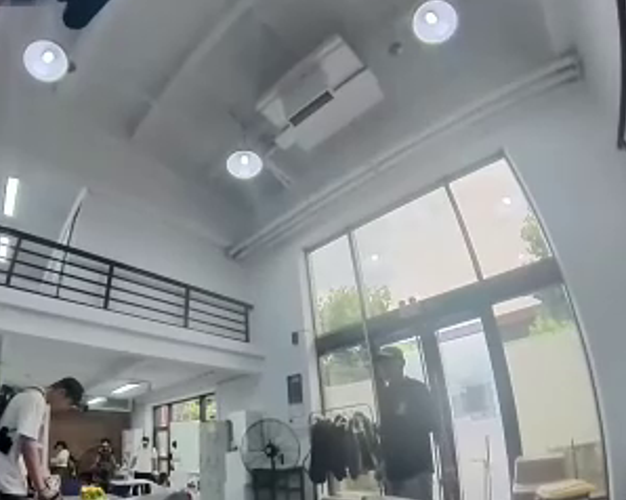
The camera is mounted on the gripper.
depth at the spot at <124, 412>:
6.44 m.
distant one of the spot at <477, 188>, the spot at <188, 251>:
The spot at <188, 251>.
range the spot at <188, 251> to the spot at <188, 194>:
1.14 m.
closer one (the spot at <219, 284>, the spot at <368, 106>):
The spot at <368, 106>.
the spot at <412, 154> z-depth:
4.62 m.
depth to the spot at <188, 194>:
5.84 m.
